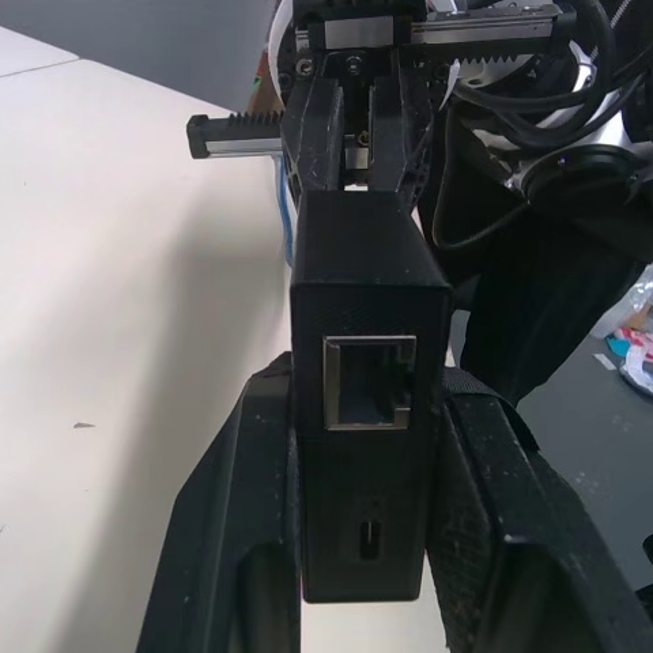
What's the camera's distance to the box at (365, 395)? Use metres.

0.069

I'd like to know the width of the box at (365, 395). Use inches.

0.7

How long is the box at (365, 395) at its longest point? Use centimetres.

6.7

